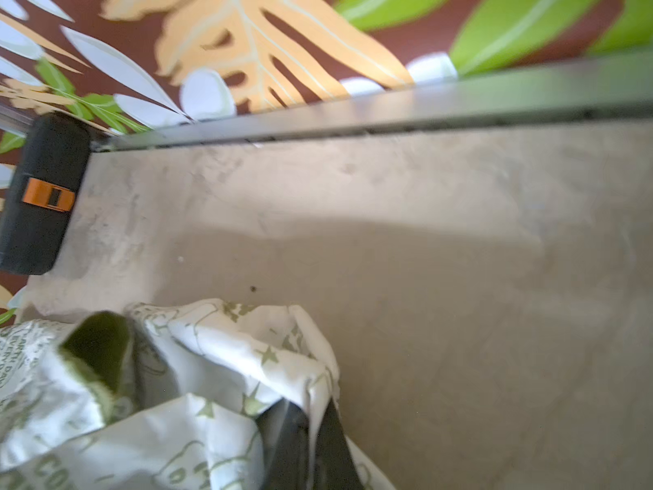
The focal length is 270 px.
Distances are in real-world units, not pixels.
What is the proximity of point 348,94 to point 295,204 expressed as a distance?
8.5 cm

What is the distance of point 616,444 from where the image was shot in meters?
0.09

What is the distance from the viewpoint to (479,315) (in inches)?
4.29

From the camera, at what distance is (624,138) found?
0.10 metres

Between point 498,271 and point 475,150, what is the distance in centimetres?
5.0

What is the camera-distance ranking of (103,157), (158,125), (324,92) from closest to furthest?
(324,92)
(158,125)
(103,157)

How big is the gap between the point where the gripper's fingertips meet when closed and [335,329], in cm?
4.6

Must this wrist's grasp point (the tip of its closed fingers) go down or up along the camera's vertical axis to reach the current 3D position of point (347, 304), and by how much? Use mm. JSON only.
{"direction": "up", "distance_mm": 23}

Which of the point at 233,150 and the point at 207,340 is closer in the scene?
the point at 207,340

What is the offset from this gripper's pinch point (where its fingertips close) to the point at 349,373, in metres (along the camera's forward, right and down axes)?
(0.035, 0.016, 0.006)

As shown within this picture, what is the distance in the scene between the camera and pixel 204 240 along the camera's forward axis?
8.41 inches

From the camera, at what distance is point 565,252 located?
0.10m

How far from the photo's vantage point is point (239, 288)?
181mm

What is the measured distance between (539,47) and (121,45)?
27.9 centimetres

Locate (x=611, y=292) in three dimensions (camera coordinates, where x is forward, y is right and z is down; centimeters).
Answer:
(9.3, 8.9, 1.4)

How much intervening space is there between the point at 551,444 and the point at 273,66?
0.23 metres

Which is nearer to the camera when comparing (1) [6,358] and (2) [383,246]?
(2) [383,246]

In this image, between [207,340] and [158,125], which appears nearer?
[207,340]

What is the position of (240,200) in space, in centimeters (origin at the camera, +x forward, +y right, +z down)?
(20.0, -6.4, -3.1)

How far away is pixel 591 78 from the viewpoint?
0.12m

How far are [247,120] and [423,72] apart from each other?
15.5 centimetres

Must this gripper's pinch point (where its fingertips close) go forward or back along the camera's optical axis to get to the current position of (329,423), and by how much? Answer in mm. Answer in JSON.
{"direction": "back", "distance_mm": 20}

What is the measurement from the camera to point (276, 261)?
16.9cm

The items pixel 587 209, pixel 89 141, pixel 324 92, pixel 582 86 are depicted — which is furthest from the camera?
pixel 89 141

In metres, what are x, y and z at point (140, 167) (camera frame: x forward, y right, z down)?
(0.314, -0.225, -0.087)

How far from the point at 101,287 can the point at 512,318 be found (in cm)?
38.6

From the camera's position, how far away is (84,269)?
1.134 feet
